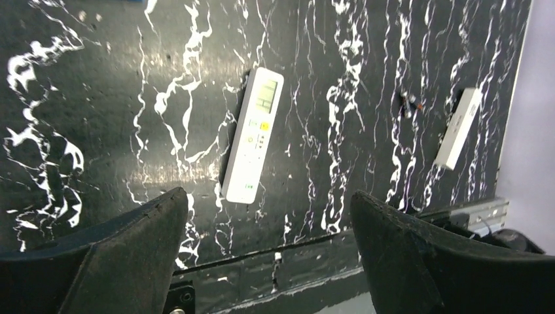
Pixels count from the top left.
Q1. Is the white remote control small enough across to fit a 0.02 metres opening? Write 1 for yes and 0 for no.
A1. 0

